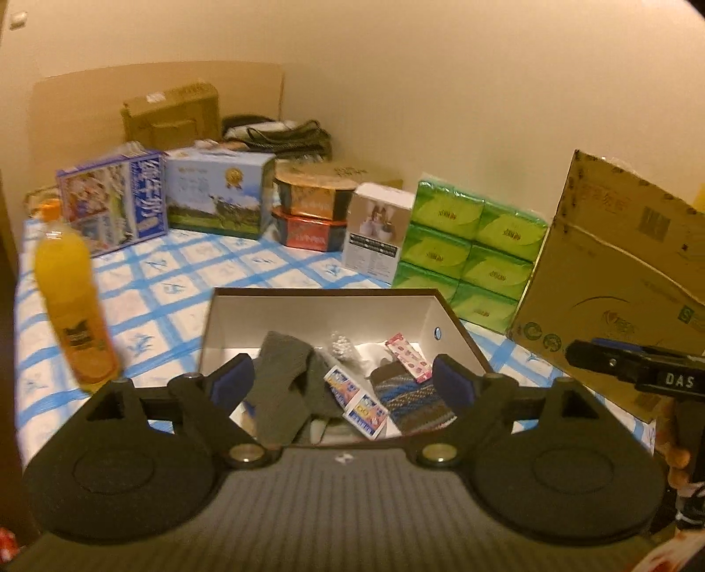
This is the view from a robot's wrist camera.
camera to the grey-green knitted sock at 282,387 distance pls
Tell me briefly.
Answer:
About 32.6 cm.
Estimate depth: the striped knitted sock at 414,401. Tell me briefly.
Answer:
Depth: 43.2 cm.
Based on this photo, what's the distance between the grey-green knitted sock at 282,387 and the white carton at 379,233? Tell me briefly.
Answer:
Around 44.5 cm, point to point.
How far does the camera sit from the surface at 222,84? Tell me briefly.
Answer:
Looks like 137.5 cm.
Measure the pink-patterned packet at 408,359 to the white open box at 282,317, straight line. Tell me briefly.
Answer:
19.6 cm or so.
